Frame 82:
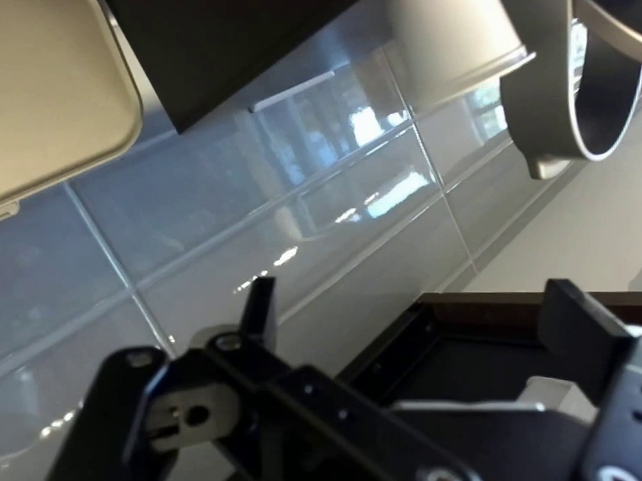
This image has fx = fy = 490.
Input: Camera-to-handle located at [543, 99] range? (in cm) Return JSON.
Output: {"estimate_cm": 22.5}
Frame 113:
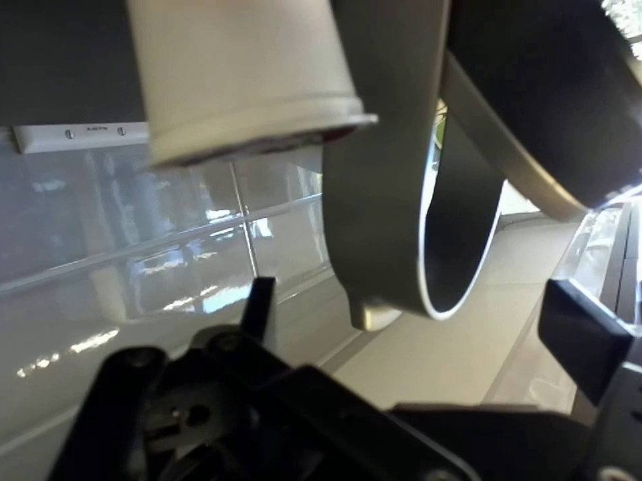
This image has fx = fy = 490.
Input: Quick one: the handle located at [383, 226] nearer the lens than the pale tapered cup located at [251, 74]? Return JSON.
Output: {"estimate": false}
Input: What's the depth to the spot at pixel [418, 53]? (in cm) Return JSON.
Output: {"estimate_cm": 12.5}
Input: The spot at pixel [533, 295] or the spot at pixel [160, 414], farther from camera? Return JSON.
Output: {"estimate": "spot at pixel [533, 295]"}
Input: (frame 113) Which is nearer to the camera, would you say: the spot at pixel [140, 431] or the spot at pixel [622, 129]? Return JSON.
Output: {"estimate": "spot at pixel [140, 431]"}
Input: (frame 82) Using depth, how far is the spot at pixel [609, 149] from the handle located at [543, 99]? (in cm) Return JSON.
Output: {"estimate_cm": 7.6}
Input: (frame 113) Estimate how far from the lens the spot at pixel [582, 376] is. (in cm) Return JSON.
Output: {"estimate_cm": 13.5}
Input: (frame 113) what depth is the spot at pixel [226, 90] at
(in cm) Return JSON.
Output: {"estimate_cm": 8.3}
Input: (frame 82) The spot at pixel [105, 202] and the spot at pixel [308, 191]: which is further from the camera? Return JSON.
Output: {"estimate": "spot at pixel [308, 191]"}
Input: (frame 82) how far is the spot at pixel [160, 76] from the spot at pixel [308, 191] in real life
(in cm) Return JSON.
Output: {"estimate_cm": 25.3}
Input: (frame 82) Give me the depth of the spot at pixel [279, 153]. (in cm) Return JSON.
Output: {"estimate_cm": 49.8}
